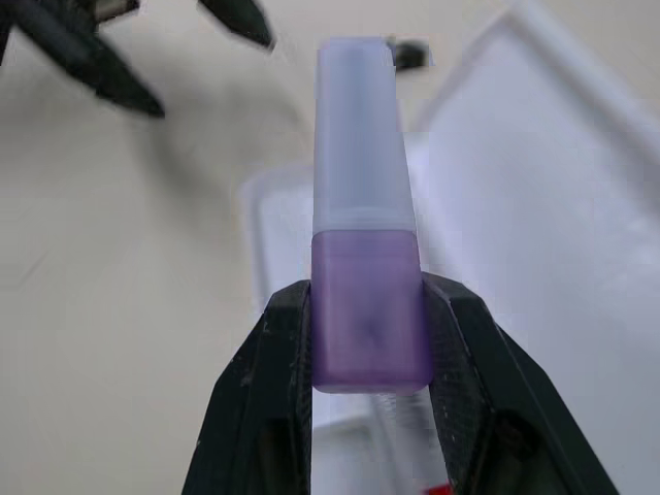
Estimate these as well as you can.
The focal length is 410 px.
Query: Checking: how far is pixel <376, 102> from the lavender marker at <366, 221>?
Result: 4.3 cm
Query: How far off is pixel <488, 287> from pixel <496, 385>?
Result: 11.8 cm
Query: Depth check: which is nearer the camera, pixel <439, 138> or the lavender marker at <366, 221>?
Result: The lavender marker at <366, 221>
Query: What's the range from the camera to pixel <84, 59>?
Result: 15.4 cm
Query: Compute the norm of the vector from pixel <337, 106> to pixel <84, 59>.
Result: 10.7 cm
